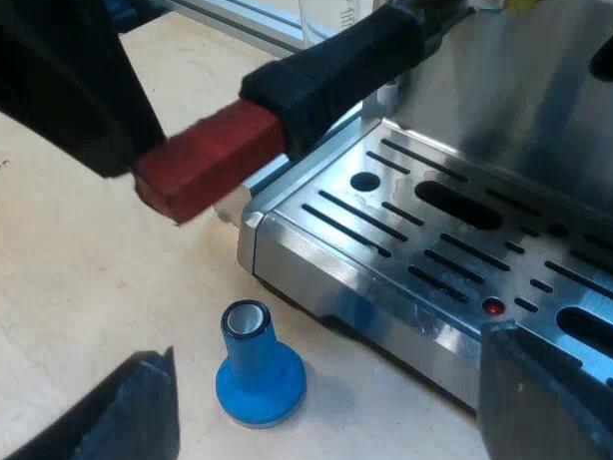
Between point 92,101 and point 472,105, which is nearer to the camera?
point 92,101

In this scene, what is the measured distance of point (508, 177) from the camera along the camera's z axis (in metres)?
0.38

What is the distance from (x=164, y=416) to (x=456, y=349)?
0.21m

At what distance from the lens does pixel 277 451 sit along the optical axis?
323mm

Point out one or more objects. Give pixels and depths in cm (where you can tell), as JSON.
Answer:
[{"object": "measuring glass", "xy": [326, 13]}, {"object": "wooden table", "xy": [67, 282], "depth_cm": 41.9}, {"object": "handle", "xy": [336, 63], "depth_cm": 21.8}, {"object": "blue tamper", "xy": [257, 372], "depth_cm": 31.5}]

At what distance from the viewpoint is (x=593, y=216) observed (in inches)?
13.76

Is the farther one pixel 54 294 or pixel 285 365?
pixel 54 294

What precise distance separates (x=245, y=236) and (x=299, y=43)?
0.26 m

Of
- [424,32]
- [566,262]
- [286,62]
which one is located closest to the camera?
[286,62]

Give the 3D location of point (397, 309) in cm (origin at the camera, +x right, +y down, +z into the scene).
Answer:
(4.8, 4.2, 31.7)

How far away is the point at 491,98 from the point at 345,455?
0.22 metres

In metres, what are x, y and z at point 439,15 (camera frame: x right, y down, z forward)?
(0.057, -0.091, 0.262)

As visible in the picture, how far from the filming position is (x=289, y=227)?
36.1 cm

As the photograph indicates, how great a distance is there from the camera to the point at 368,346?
1.195 feet

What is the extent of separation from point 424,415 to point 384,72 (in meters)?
0.19

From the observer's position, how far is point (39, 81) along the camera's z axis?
17.0cm

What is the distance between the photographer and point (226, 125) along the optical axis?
19.6 centimetres

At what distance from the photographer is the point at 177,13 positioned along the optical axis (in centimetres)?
68.5
